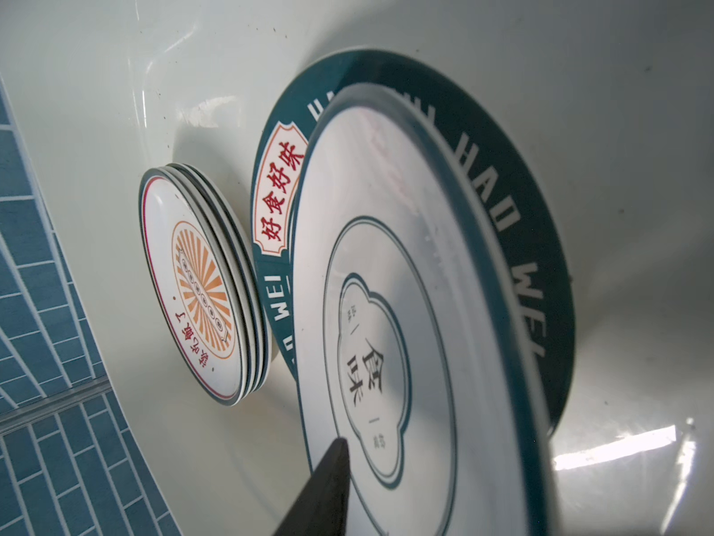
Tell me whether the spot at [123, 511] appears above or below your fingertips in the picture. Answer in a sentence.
The spot at [123, 511] appears below the fingertips in the picture.

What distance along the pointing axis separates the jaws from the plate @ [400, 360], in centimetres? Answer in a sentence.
Counting only the direction the gripper points, the plate @ [400, 360] is ahead of the jaw tips by 2.9 centimetres.

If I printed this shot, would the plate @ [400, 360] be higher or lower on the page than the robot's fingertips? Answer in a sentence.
The plate @ [400, 360] is higher in the shot.

